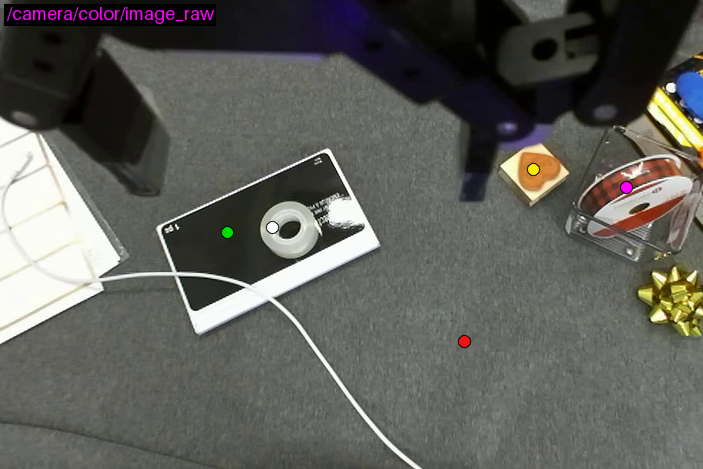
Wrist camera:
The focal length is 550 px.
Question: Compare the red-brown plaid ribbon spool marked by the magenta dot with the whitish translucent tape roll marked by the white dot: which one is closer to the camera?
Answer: the red-brown plaid ribbon spool

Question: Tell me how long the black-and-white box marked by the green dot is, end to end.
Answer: 19.5 centimetres

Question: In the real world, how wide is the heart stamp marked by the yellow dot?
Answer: 5.4 centimetres

